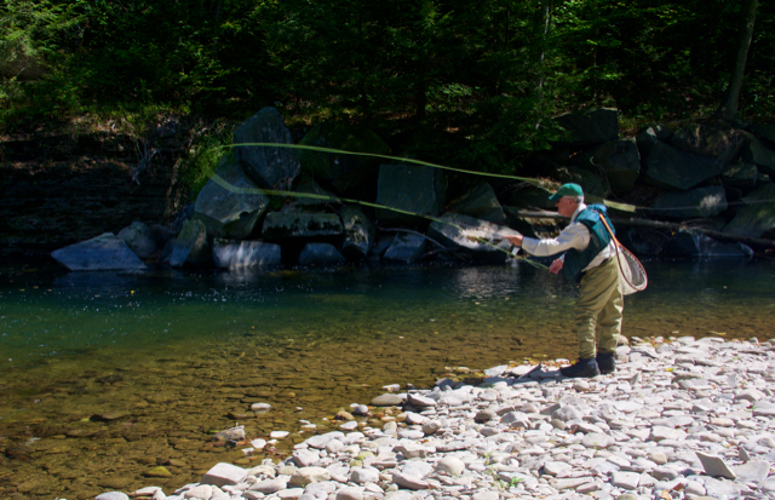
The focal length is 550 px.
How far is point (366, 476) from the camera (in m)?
3.104
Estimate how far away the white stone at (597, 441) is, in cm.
335.2
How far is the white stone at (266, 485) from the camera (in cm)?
305.5
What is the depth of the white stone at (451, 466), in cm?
311.3
